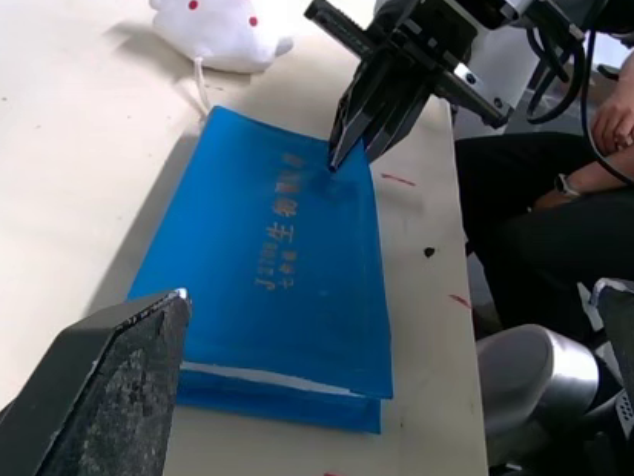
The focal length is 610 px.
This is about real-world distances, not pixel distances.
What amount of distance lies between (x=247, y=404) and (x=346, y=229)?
0.094 m

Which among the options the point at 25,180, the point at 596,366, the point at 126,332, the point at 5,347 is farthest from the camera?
the point at 596,366

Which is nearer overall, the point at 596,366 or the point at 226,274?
the point at 226,274

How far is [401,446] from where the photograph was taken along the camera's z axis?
19.2 cm

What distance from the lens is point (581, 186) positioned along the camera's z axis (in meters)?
1.104

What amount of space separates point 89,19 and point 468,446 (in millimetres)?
350

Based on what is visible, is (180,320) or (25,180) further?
(25,180)

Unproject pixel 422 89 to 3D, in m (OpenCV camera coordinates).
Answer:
(0.053, -0.074, 0.300)

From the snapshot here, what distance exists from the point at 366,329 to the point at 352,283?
25 millimetres

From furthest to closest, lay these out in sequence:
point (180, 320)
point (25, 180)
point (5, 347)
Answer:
point (25, 180) > point (5, 347) > point (180, 320)

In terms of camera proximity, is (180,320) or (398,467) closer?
(180,320)

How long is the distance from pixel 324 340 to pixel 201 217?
73mm

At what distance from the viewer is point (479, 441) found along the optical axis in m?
0.201

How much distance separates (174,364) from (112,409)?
2.3 centimetres

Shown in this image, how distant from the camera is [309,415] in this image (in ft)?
0.625

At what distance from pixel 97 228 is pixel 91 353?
6.88 inches

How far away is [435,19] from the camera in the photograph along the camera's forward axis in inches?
11.00

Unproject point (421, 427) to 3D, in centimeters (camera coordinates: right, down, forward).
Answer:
(3.5, 6.3, 19.9)

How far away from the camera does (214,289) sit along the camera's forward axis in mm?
206

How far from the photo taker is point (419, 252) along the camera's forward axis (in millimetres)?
283

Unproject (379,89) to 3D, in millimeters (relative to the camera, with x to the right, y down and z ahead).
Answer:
(31, -71, 291)

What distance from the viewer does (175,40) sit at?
36.4 centimetres

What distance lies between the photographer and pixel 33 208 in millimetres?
233
